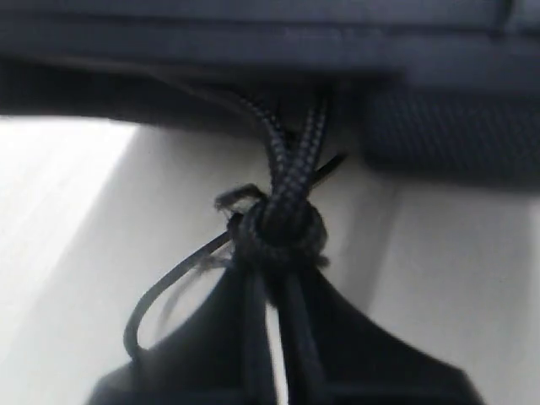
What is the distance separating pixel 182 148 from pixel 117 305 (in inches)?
4.50

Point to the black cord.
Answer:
(291,180)

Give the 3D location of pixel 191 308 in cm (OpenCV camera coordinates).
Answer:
(-4.6, 7.3, 24.5)

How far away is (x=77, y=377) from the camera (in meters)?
0.246

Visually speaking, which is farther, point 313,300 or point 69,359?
point 69,359

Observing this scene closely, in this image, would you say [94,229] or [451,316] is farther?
[94,229]

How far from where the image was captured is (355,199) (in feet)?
0.833

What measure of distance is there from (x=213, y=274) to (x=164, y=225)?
0.051 metres

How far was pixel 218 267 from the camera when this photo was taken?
25.2 cm

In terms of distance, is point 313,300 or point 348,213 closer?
point 313,300

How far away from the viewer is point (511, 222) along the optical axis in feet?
0.758

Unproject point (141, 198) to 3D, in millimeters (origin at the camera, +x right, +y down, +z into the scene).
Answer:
(-88, 10, 289)

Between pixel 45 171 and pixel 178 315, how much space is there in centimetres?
16.7

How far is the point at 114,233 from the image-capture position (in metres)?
0.281

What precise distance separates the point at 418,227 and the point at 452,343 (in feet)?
0.204

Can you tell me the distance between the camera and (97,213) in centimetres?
29.2

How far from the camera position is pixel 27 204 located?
0.313 metres

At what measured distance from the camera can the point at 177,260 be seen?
26.1 cm
